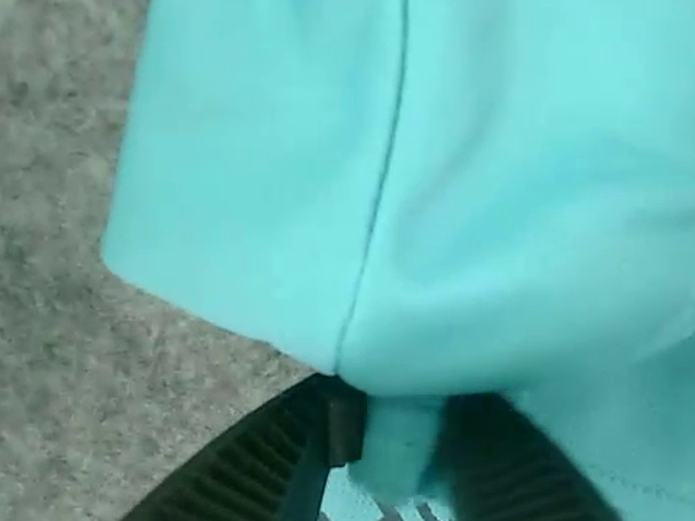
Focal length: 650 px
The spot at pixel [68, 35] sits 0.124 m from the camera.
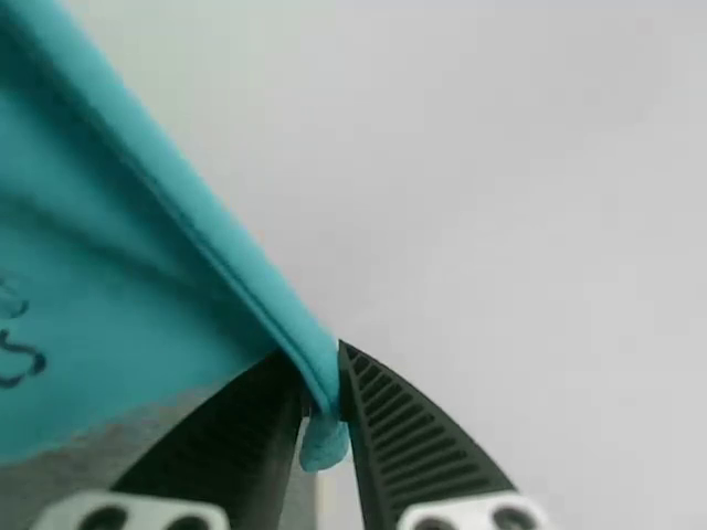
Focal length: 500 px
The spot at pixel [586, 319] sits 0.495 m from the camera.
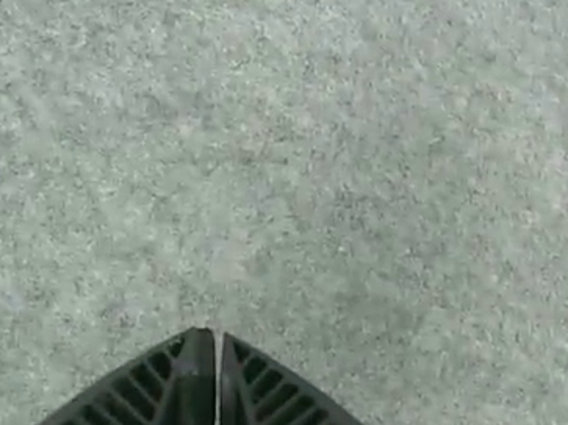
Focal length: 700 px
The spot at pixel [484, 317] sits 0.376 m from the camera.
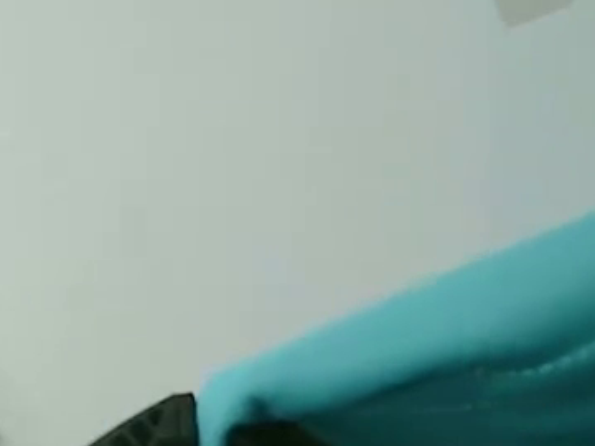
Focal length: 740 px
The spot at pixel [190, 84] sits 0.588 m from the camera.
